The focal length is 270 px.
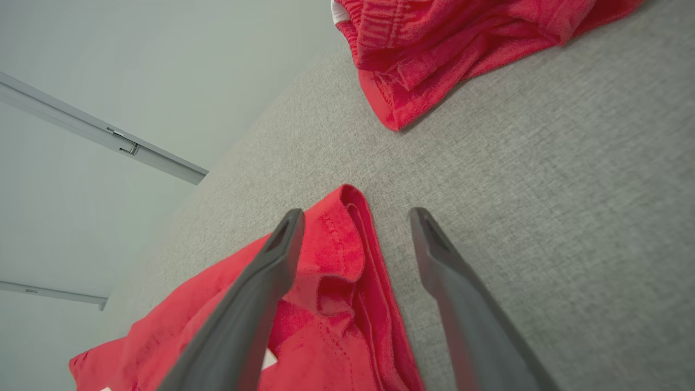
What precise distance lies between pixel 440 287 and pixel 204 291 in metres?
0.160

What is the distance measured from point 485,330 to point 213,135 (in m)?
0.708

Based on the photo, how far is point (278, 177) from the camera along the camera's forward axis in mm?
215

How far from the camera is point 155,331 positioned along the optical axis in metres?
0.200

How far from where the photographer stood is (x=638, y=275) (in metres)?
0.073

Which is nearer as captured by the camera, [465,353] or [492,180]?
[465,353]

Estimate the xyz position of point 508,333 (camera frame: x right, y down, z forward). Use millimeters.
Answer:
(37, 33, 61)

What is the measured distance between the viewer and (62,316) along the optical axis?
0.937 metres

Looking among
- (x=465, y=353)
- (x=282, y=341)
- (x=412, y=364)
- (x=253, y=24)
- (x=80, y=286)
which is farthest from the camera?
(x=80, y=286)

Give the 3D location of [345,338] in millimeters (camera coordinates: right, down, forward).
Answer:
(-2, 61, 111)

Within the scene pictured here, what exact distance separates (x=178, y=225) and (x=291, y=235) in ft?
1.134

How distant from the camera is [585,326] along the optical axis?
0.077 metres

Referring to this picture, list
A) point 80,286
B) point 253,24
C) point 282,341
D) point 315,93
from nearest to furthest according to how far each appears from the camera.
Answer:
1. point 282,341
2. point 315,93
3. point 253,24
4. point 80,286

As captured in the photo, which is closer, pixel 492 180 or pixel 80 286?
pixel 492 180

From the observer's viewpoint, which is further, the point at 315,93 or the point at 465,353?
the point at 315,93

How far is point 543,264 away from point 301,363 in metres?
0.112

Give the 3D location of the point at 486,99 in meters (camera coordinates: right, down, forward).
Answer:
(0.063, -0.043, 0.123)

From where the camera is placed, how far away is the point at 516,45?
4.73 inches

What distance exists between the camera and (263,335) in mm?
68

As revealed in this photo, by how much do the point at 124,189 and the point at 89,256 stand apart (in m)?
0.363

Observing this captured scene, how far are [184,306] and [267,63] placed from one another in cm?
51.0

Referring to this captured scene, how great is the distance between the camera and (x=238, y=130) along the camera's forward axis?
2.127ft

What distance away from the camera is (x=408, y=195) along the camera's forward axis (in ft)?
0.424
